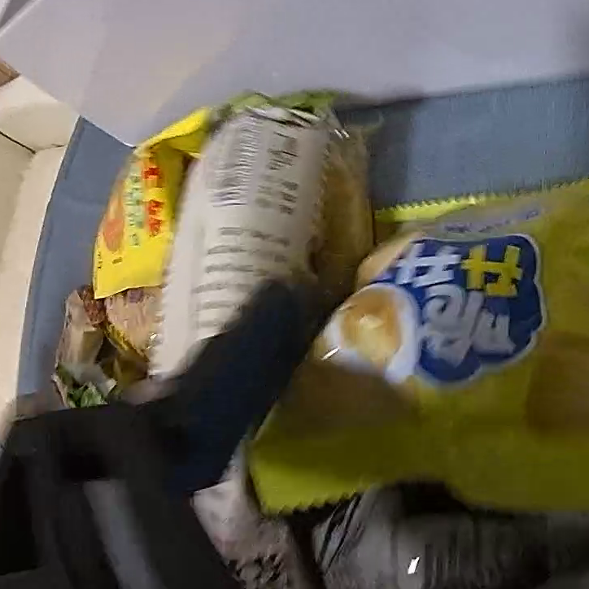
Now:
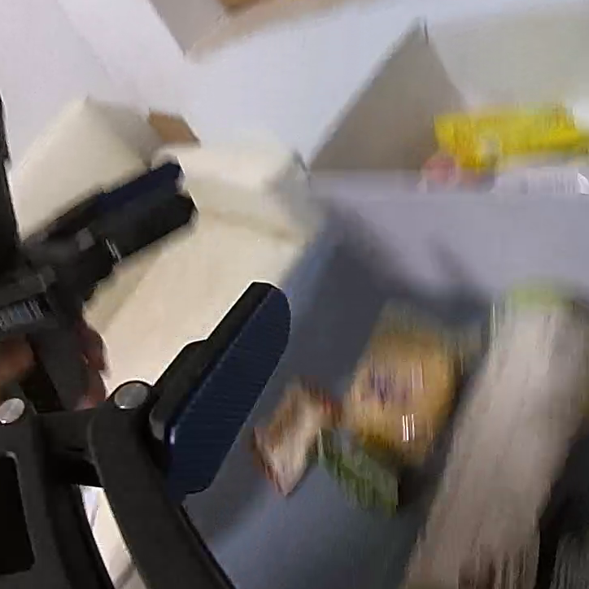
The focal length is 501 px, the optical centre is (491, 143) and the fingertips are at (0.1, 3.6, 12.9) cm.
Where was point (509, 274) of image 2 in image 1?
[250, 78]
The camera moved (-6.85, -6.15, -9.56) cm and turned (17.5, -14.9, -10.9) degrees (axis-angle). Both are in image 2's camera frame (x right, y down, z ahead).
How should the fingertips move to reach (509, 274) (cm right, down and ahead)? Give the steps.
In image 1: (250, 78)
Lens distortion: too large to triangulate
Estimated depth ≈ 30.4 cm
Right of the camera ≈ 1.1 cm
Down from the camera ≈ 8.2 cm
Offset = (right, down, depth) - fingertips = (1.1, 8.2, 30.4) - (0.1, 3.6, 12.9) = (1.0, 4.6, 17.5) cm
Between the fingers? no
